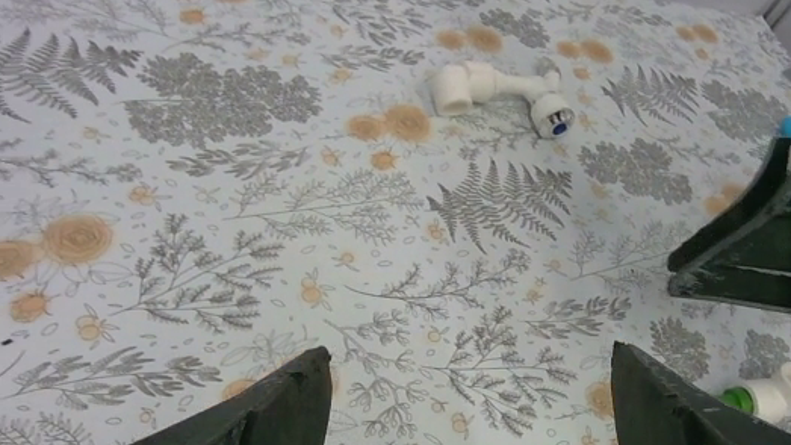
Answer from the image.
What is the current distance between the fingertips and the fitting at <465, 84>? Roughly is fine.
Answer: Close to 44 cm.
